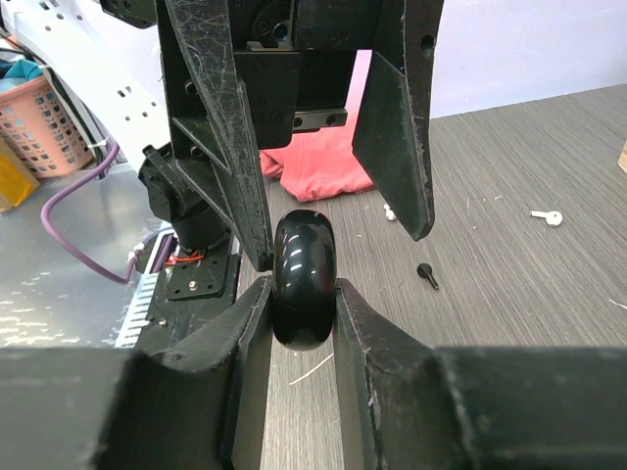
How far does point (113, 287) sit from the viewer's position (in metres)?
0.486

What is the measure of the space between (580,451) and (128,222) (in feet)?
2.103

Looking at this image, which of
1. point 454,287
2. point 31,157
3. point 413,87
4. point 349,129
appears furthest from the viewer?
point 31,157

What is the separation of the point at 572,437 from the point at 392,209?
15.4 cm

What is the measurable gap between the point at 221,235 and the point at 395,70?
372 mm

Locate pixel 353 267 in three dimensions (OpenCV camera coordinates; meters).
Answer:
(0.051, 0.032, 0.441)

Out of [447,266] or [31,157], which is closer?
[447,266]

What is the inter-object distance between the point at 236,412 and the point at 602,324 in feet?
1.251

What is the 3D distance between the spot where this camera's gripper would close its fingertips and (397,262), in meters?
0.302

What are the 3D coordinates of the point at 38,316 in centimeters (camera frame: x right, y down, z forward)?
(-33.2, 9.5, 46.9)

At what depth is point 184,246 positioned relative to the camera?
48.3 centimetres

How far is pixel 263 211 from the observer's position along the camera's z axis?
0.137 meters

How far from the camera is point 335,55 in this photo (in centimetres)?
18.3

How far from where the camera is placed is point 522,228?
0.438 meters

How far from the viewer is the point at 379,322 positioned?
0.317 feet

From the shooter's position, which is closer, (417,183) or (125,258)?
(417,183)

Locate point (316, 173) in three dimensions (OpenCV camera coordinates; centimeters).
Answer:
(1.3, -9.6, 56.4)

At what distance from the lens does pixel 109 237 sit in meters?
0.573

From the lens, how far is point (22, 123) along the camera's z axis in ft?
2.181

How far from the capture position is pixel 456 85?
693 mm

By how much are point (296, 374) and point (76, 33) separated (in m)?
0.396

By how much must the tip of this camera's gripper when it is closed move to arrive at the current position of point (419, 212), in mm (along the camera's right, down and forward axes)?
(49, -29, 11)

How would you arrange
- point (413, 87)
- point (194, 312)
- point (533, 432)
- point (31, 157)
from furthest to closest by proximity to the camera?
1. point (31, 157)
2. point (194, 312)
3. point (413, 87)
4. point (533, 432)

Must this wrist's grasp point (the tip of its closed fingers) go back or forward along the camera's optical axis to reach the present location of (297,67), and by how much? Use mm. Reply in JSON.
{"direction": "forward", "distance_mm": 20}

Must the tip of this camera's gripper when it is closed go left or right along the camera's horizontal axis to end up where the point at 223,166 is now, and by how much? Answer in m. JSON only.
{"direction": "left", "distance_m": 0.030}

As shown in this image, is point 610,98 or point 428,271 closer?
point 428,271

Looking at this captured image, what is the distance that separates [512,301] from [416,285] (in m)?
0.091
